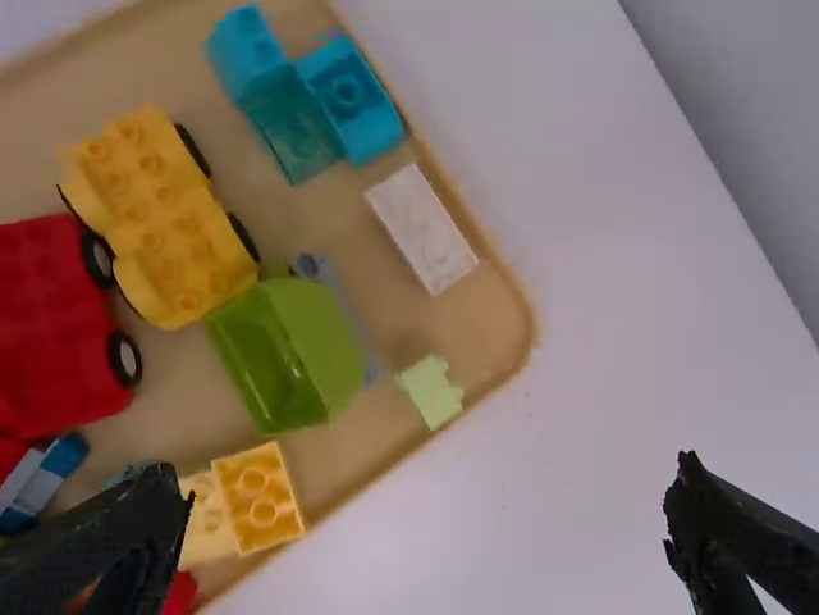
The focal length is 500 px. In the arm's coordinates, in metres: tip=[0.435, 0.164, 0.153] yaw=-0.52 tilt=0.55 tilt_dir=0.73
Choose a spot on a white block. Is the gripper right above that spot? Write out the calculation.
White block: at (422, 228)
Going straight down, the gripper lands at: (360, 397)
Error right in the picture: about 0.033 m
Error up in the picture: about 0.089 m
Picture right, in the arm's axes = (cos(yaw), sin(yaw)) = (cos(-0.52), sin(-0.52)) = (0.868, -0.497)
Picture up, in the arm's axes = (-sin(yaw), cos(yaw)) = (0.497, 0.868)
Move = error right * picture right + error up * picture up = 0.033 * (0.868, -0.497) + 0.089 * (0.497, 0.868) = (0.073, 0.061) m
New position = tip + move = (0.435, 0.164) + (0.073, 0.061) = (0.508, 0.225) m
Distance to move = sqrt(0.073^2 + 0.061^2) = 0.095 m
Lined up (within 0.02 m)? 0.095 >= 0.02, so no
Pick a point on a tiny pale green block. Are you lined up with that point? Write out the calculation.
Tiny pale green block: at (433, 391)
Going straight down, the gripper lands at: (360, 397)
Error right in the picture: about 0.034 m
Error up in the picture: about 0.005 m
Picture right, in the arm's axes = (cos(yaw), sin(yaw)) = (cos(-0.52), sin(-0.52)) = (0.868, -0.497)
Picture up, in the arm's axes = (-sin(yaw), cos(yaw)) = (0.497, 0.868)
Move = error right * picture right + error up * picture up = 0.034 * (0.868, -0.497) + 0.005 * (0.497, 0.868) = (0.032, -0.013) m
New position = tip + move = (0.435, 0.164) + (0.032, -0.013) = (0.467, 0.151) m
Distance to move = sqrt(0.032^2 + (-0.013)^2) = 0.035 m
Lined up (within 0.02 m)? 0.035 >= 0.02, so no
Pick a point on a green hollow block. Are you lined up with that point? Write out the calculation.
Green hollow block: at (287, 354)
Going straight down, the gripper lands at: (360, 397)
Error right in the picture: about -0.035 m
Error up in the picture: about 0.024 m
Picture right, in the arm's axes = (cos(yaw), sin(yaw)) = (cos(-0.52), sin(-0.52)) = (0.868, -0.497)
Picture up, in the arm's axes = (-sin(yaw), cos(yaw)) = (0.497, 0.868)
Move = error right * picture right + error up * picture up = -0.035 * (0.868, -0.497) + 0.024 * (0.497, 0.868) = (-0.018, 0.038) m
New position = tip + move = (0.435, 0.164) + (-0.018, 0.038) = (0.417, 0.202) m
Distance to move = sqrt((-0.018)^2 + 0.038^2) = 0.042 m
Lined up (within 0.02 m)? 0.042 >= 0.02, so no
